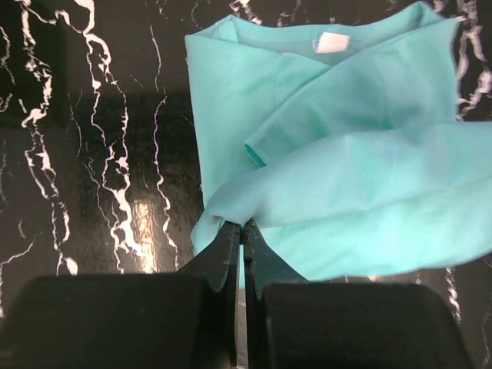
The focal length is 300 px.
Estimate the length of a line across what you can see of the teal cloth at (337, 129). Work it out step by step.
Actual span ≈ 21.6 cm
Edges: (330, 25), (348, 275)
Span in the image = √((348 - 330)² + (275 - 25)²) = 251 px
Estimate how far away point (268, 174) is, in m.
0.150
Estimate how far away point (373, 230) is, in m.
0.229
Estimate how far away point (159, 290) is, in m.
0.033
